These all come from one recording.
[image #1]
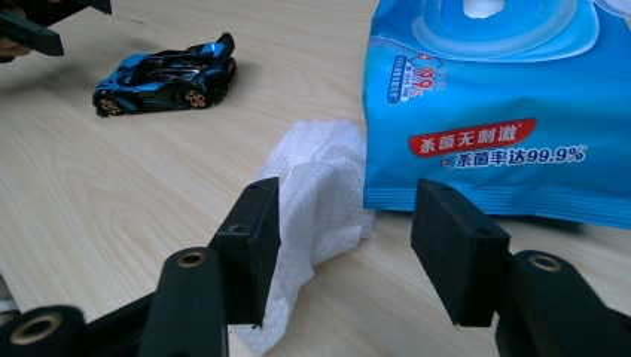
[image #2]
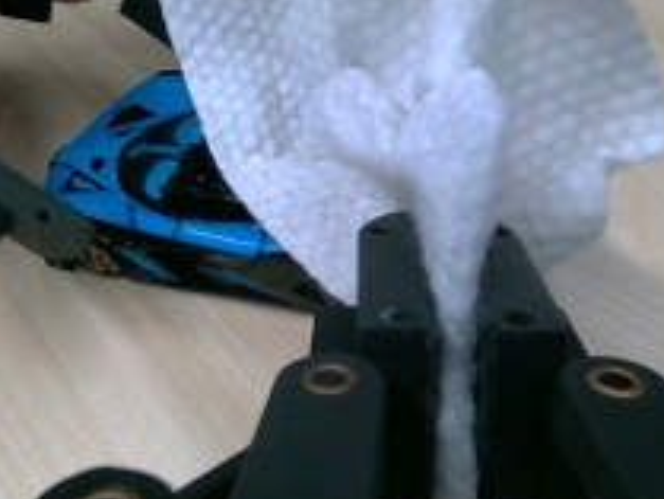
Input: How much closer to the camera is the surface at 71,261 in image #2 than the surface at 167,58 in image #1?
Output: 3.0 inches
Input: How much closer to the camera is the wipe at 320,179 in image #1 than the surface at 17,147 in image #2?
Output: 4.7 inches
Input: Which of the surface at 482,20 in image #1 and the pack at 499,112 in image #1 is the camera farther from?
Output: the surface at 482,20 in image #1
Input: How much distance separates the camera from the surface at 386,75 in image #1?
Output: ~6.4 inches
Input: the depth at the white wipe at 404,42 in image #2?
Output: ~4.4 inches
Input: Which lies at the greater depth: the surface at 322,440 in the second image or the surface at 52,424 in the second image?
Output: the surface at 52,424 in the second image
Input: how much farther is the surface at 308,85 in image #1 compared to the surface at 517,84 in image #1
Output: ~5.3 inches
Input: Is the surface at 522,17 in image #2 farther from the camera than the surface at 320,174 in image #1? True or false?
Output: false
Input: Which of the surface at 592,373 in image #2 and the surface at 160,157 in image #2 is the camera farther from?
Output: the surface at 160,157 in image #2
